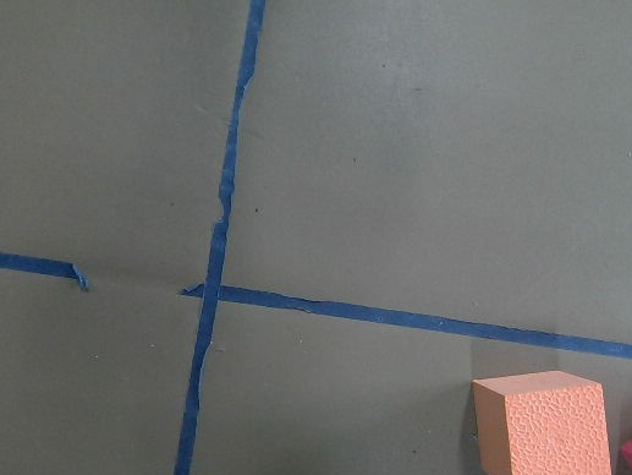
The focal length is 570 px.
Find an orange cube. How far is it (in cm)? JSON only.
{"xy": [540, 421], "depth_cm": 32.6}
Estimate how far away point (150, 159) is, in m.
0.367
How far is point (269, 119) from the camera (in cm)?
37.4
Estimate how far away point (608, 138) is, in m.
0.393
